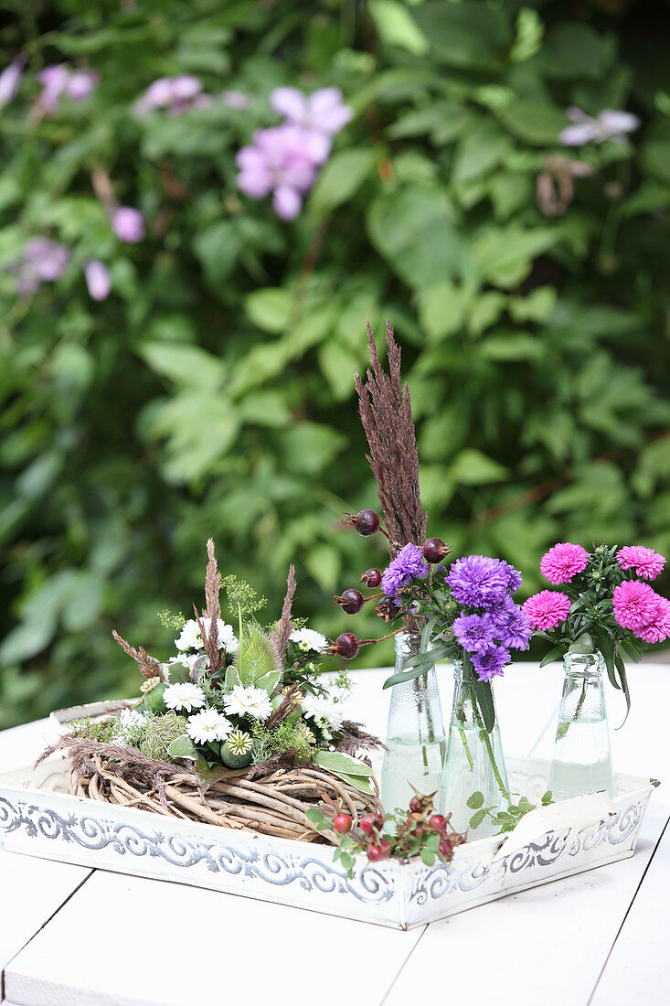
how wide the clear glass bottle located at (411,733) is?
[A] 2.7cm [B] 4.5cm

B

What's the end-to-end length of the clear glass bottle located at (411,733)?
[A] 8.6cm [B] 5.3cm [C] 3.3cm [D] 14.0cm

D

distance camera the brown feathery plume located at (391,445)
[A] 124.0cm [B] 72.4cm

A

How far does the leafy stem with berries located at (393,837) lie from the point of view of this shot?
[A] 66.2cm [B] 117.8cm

B

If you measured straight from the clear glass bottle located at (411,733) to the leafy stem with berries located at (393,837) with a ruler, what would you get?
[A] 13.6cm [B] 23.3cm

A

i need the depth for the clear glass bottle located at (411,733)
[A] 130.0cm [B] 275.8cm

A

